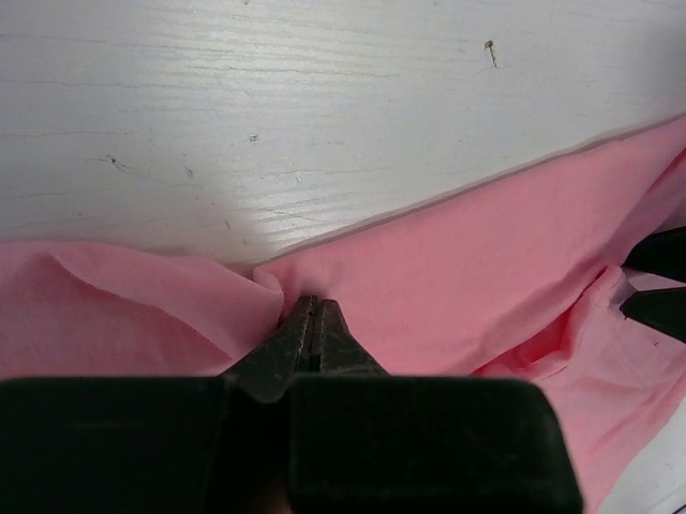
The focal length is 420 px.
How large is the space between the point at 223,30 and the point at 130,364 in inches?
3.82

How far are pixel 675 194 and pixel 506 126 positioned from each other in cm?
13.3

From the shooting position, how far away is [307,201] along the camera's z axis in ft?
0.447

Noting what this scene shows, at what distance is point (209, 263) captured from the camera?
0.126 meters

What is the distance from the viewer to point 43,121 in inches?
3.82

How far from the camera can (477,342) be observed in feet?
0.656

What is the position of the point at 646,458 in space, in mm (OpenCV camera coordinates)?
(310, 197, 414)

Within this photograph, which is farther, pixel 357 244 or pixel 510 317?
pixel 510 317

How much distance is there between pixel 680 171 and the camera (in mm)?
216

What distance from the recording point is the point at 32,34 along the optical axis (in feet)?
0.296

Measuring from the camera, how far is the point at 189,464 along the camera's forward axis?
33mm

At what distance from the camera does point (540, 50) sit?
0.506 feet

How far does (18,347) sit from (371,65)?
12.6 centimetres

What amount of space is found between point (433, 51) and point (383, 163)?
3.9cm

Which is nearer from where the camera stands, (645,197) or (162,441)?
(162,441)

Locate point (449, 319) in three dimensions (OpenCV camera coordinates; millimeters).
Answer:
(51, 26, 186)

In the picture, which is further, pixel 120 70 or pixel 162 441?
pixel 120 70

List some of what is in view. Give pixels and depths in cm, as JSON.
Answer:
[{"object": "pink t-shirt", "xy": [461, 257], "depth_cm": 17.5}, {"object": "table", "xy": [322, 97], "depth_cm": 12.5}]
